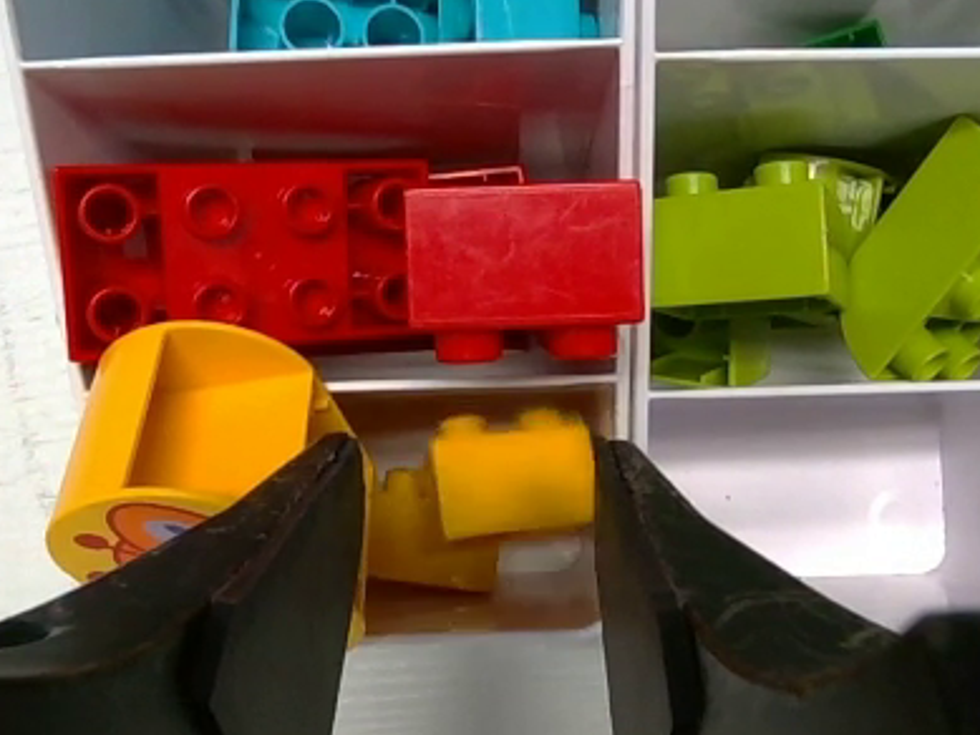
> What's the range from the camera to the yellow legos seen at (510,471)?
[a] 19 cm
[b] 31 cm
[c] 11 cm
a
